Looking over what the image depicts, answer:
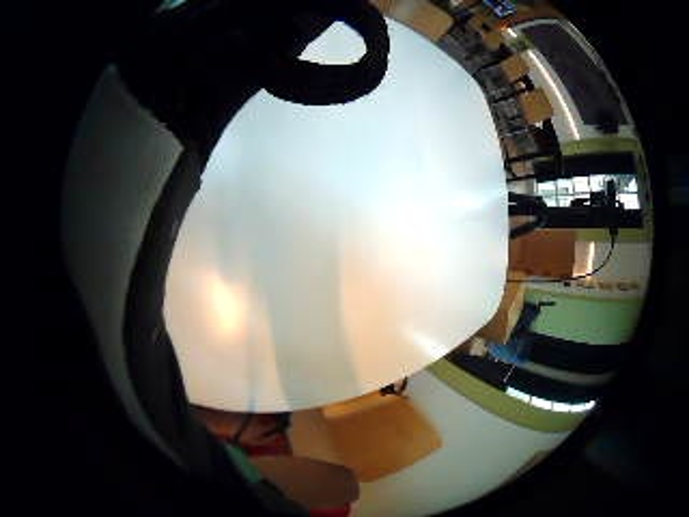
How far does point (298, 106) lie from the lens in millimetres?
124

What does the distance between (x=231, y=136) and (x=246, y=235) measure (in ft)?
0.307

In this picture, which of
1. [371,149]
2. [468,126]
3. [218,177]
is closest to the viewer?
[218,177]

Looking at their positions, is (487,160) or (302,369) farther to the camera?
(487,160)

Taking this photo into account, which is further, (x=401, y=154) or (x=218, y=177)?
(x=401, y=154)

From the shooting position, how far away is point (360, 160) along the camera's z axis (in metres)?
0.151

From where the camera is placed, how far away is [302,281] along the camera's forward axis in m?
0.140

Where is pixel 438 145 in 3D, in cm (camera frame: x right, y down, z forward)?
(12.7, -14.8, 18.9)

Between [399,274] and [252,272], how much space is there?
0.487 feet

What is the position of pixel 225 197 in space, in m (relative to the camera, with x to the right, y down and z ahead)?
(-0.104, -0.043, 0.110)

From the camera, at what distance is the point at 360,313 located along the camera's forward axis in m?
0.164

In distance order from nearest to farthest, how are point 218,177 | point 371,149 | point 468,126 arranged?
1. point 218,177
2. point 371,149
3. point 468,126

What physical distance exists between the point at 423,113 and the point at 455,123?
86mm

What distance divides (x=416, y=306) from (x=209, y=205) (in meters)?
0.248

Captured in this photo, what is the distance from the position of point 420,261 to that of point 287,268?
15.1 cm

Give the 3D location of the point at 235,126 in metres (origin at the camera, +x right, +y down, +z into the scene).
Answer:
(-0.105, -0.113, 0.104)

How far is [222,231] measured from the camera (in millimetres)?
113

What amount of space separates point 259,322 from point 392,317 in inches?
5.67

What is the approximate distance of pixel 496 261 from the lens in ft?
0.945

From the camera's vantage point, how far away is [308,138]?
131mm

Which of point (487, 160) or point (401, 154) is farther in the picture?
point (487, 160)

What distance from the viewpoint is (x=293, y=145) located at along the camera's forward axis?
127 millimetres

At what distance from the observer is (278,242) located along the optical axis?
0.131 metres
